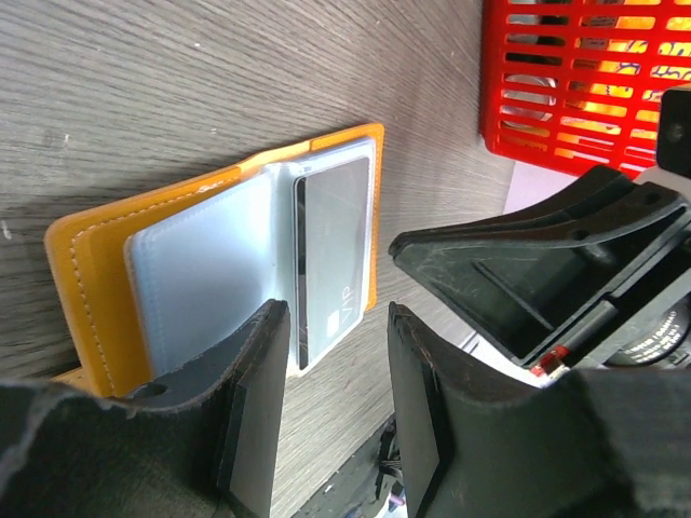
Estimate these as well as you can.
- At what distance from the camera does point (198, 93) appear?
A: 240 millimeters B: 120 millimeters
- B
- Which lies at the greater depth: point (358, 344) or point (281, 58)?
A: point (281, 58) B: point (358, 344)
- B
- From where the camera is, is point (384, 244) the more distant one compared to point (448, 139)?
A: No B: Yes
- A
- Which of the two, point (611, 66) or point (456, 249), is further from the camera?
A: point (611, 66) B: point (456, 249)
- A
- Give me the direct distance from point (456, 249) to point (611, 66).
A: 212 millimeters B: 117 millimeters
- A
